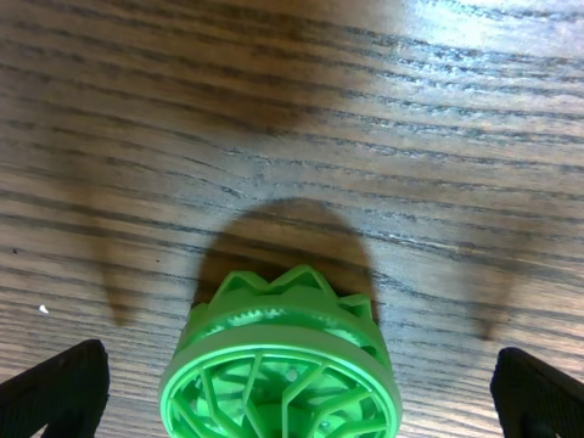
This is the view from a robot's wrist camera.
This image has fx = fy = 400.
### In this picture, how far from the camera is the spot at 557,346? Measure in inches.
That's 3.9 inches.

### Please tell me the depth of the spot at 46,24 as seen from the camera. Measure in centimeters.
Somewhere near 6.9 centimeters.

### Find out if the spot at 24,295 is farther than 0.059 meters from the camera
Yes

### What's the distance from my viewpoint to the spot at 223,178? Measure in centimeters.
Around 8.2 centimeters.

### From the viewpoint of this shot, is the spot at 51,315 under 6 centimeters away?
No

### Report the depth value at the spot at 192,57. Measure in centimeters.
Looks like 7.0 centimeters.

